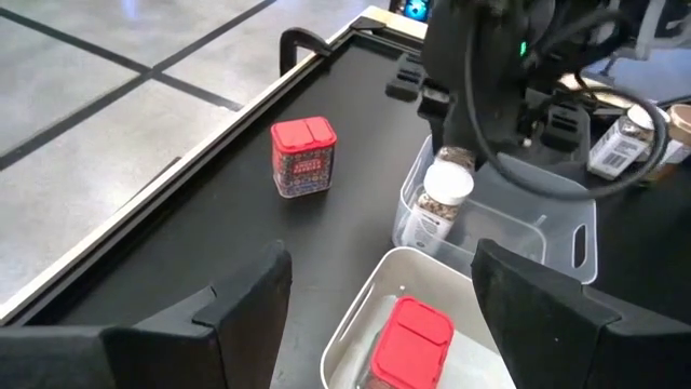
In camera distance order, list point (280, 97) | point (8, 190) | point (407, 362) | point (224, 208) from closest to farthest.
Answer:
1. point (407, 362)
2. point (224, 208)
3. point (280, 97)
4. point (8, 190)

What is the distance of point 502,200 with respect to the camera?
0.447m

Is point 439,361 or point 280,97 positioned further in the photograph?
point 280,97

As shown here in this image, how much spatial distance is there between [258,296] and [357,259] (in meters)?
0.318

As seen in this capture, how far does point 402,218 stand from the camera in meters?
0.363

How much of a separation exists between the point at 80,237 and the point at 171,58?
48.89 inches

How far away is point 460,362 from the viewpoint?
0.327 metres

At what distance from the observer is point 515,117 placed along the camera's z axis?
0.264m

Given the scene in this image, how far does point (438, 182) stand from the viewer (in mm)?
324

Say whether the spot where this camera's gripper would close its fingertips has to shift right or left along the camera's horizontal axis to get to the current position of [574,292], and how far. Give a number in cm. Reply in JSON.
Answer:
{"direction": "right", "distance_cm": 3.5}

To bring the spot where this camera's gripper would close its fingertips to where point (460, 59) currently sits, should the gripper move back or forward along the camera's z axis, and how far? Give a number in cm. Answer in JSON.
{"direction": "forward", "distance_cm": 11.6}

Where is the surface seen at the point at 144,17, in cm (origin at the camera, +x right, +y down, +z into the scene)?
(-136.6, -120.2, 230.8)

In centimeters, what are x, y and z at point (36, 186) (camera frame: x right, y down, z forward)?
(-123.9, -4.6, 136.9)

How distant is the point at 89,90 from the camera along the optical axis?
1.774m

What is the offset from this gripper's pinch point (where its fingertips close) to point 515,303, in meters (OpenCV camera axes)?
(0.029, 0.005, -0.029)

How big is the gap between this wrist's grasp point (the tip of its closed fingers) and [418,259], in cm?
21.1

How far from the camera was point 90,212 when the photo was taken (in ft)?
4.332

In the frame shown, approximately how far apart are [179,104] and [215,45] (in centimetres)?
61.1

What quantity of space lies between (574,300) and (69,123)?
2075 mm

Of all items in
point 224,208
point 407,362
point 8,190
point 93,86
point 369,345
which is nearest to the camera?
point 407,362

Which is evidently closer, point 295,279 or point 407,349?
point 407,349

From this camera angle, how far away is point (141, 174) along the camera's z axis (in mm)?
1465

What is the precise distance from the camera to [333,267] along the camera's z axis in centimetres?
37.9

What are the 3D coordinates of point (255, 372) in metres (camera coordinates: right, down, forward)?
(-0.020, 0.038, 0.076)

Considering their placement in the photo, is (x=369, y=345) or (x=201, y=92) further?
(x=201, y=92)

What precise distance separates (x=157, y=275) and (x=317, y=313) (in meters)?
0.167
